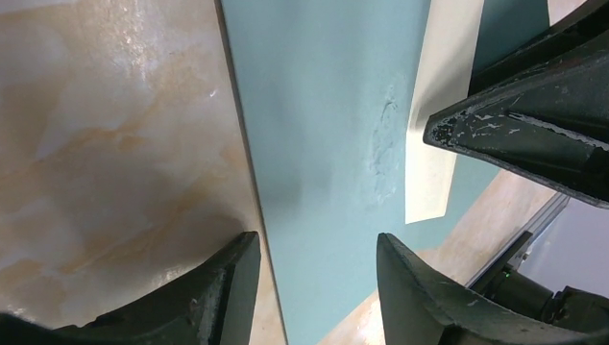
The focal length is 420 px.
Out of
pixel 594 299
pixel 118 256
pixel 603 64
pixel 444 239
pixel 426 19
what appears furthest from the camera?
pixel 594 299

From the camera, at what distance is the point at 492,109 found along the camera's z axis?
166 mm

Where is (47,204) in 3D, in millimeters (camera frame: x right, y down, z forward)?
(-59, 7, 96)

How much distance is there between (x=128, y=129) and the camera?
0.335 feet

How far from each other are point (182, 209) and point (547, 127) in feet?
0.460

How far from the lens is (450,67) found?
0.183 meters

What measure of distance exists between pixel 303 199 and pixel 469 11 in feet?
0.347

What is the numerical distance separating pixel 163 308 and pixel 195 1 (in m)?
0.070

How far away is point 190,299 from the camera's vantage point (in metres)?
0.085

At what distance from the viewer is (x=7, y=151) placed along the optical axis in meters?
0.086

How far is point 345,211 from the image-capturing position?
0.188 metres

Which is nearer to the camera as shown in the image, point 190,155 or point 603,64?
point 190,155

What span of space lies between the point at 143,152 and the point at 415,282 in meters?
0.075

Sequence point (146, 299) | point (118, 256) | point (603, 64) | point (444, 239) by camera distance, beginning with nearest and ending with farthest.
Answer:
1. point (146, 299)
2. point (118, 256)
3. point (603, 64)
4. point (444, 239)

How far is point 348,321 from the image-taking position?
0.251 metres

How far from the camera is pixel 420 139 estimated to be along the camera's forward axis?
20.2 cm

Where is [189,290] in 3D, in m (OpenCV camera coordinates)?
(-0.025, 0.026, 0.090)

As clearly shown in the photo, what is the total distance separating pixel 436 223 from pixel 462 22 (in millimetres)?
144

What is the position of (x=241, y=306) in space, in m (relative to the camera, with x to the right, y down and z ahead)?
(-0.018, 0.038, 0.117)

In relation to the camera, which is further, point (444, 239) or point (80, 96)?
point (444, 239)

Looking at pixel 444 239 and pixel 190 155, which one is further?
pixel 444 239

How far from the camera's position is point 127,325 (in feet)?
0.223

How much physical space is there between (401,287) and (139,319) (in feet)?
0.194
